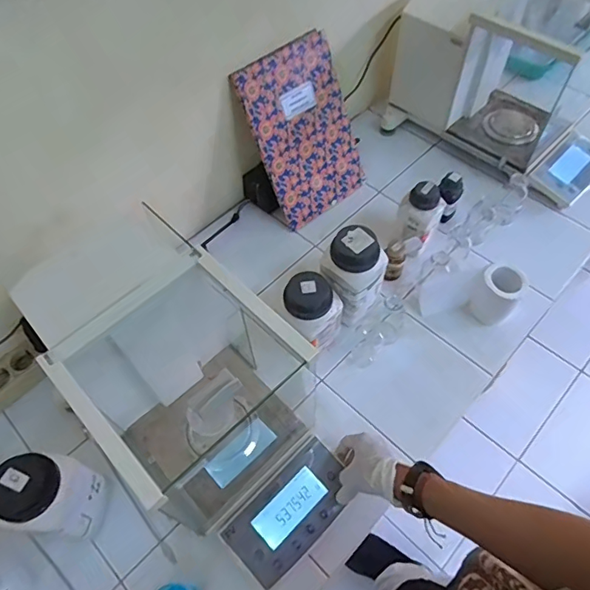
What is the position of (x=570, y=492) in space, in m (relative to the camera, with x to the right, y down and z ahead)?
(1.074, 0.769, 1.840)

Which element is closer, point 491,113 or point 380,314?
point 380,314

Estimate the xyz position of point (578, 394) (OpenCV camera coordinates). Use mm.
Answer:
(996, 348, 1659)

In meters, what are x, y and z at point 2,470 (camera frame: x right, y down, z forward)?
(-0.342, 0.205, 0.552)

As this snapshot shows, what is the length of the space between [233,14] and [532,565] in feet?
2.754

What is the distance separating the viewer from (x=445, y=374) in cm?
81.7

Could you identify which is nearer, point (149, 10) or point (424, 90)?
point (149, 10)

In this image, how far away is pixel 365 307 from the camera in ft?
2.609

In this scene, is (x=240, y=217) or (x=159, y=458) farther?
(x=240, y=217)

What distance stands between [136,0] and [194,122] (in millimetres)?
200

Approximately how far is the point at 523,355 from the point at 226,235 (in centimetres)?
119.6

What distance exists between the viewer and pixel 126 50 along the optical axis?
0.774 m

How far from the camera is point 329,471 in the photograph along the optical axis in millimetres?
673

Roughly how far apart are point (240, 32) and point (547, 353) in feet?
4.615

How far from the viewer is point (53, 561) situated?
0.651m

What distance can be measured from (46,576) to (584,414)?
67.65 inches

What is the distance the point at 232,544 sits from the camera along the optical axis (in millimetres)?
621

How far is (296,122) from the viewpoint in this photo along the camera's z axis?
883mm

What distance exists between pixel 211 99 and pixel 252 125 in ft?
0.280

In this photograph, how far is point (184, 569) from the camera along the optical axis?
0.647 metres

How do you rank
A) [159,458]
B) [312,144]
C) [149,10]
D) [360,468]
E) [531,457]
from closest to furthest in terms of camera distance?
[360,468] → [159,458] → [149,10] → [312,144] → [531,457]

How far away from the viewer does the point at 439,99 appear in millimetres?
995

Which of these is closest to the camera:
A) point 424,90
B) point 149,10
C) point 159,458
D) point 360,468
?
point 360,468
